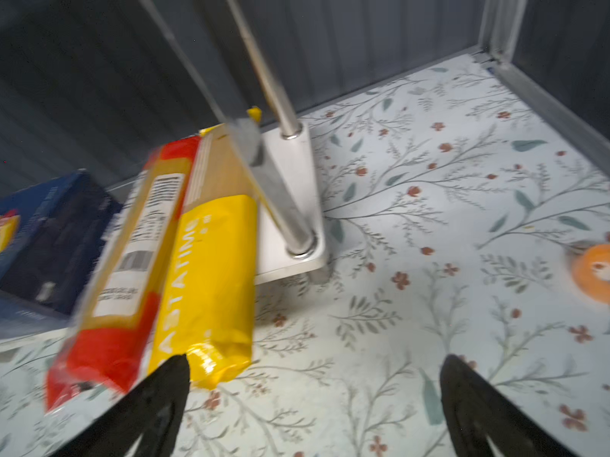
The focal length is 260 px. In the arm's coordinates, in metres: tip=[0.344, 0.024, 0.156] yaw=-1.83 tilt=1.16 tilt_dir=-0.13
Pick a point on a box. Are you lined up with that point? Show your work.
Box: pixel (31, 238)
Where the gripper would land if lowered vertically: (364, 407)
Error right in the picture ≈ -0.268 m
Error up in the picture ≈ 0.118 m
Picture right, in the arm's axes = (cos(yaw), sin(yaw)) = (cos(-1.83), sin(-1.83)) = (-0.256, -0.967)
Picture up, in the arm's axes = (-sin(yaw), cos(yaw)) = (0.967, -0.256)
Move = error right × picture right + error up × picture up = -0.268 × (-0.256, -0.967) + 0.118 × (0.967, -0.256) = (0.183, 0.229) m
New position = tip + move = (0.344, 0.024) + (0.183, 0.229) = (0.527, 0.253) m
Length of the move = √(0.183² + 0.229²) = 0.293 m
Lined up (within 0.02 m)? 0.293 ≥ 0.02, so no
